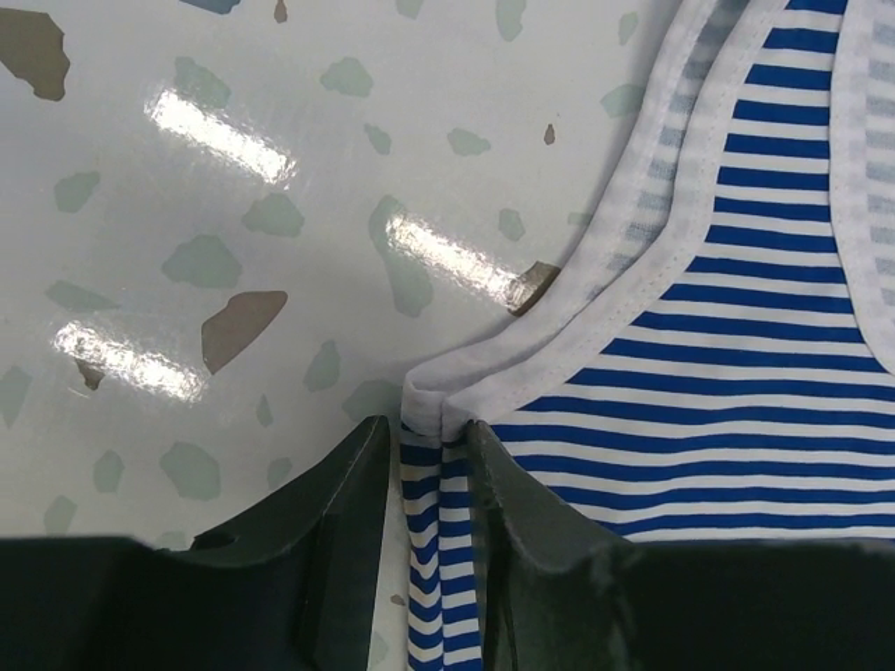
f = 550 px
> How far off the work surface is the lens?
Approximately 14.5cm
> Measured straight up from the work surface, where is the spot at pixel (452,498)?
Approximately 0.0cm
